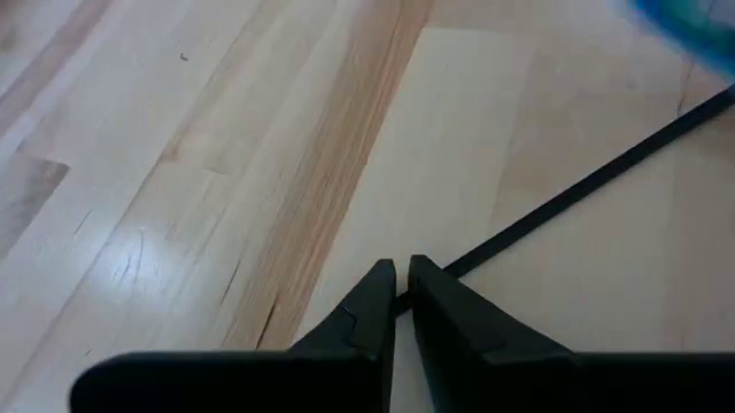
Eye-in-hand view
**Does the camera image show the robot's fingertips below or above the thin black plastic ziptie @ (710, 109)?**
Below.

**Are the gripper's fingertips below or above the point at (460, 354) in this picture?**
Above.

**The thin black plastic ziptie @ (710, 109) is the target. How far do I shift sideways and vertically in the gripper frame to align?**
10.3 centimetres to the right, 4.5 centimetres up.

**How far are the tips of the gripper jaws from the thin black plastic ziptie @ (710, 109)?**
11.6 centimetres.

